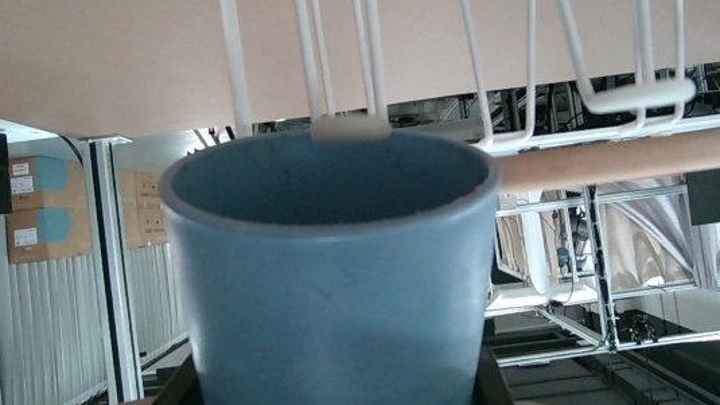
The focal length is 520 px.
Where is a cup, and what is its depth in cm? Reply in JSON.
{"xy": [331, 261], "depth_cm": 10.2}
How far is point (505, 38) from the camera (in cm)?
58.7
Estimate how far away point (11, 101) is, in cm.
58.3
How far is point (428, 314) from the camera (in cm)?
11.4
